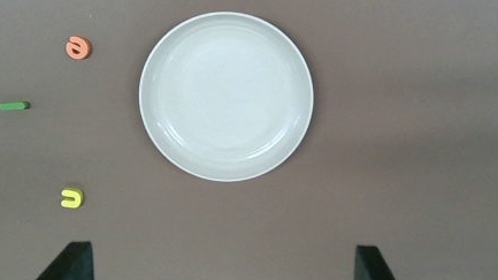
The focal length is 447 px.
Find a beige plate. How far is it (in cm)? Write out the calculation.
Pixel: (225, 97)
Endpoints: (138, 96), (314, 96)
Span in pixels = 314 − 138 = 176 px
True span ≈ 20.0 cm
Distance = focal length × true span / span in pixels = 447 × 20.0 / 176 = 50.8 cm
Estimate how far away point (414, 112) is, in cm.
53.3
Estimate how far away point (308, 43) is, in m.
0.517
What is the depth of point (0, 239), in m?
0.576
